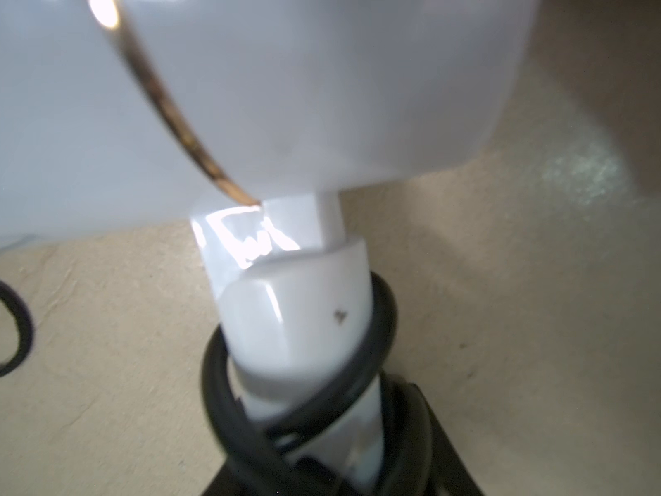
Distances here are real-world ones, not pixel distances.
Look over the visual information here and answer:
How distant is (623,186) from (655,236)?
0.058 feet

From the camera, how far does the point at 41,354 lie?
0.109 m

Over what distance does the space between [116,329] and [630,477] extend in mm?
187

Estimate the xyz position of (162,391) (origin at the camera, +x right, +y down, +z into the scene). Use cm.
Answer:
(-6.2, 5.0, 10.6)

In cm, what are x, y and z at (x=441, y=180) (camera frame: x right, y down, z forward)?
(3.3, -1.9, 8.1)

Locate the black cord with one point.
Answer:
[223,386]

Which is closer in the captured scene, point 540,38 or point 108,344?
point 540,38

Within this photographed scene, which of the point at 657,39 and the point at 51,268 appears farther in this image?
the point at 51,268

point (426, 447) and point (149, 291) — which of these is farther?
point (149, 291)

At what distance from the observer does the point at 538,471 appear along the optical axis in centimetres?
9.6

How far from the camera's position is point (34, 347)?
0.108 metres

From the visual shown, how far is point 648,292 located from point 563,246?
0.097 feet

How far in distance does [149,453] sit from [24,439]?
0.171ft

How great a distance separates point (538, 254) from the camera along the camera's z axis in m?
0.082

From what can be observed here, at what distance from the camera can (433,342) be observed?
91 mm

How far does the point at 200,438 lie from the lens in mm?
109

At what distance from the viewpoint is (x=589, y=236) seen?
3.15 inches

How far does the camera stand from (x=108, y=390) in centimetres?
10.9
